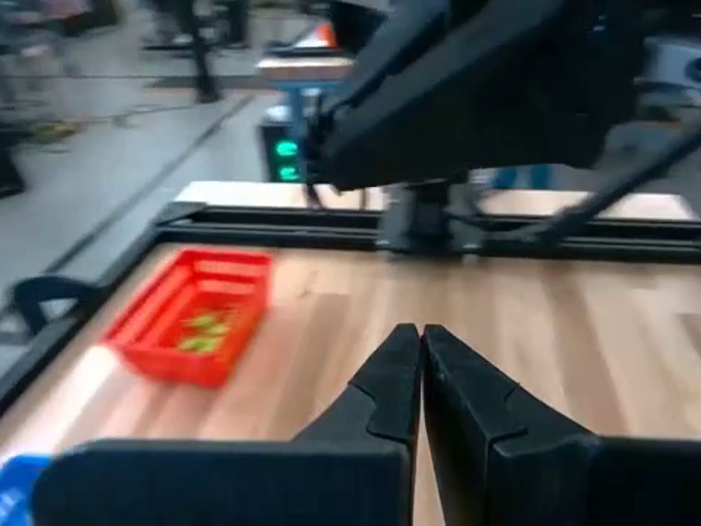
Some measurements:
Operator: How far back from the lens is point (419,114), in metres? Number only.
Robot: 0.106
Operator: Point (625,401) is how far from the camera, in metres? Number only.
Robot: 0.394
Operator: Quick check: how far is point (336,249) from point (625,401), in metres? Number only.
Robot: 0.371
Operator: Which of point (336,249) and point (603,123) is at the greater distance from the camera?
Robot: point (336,249)
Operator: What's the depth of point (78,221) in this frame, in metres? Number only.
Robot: 2.580
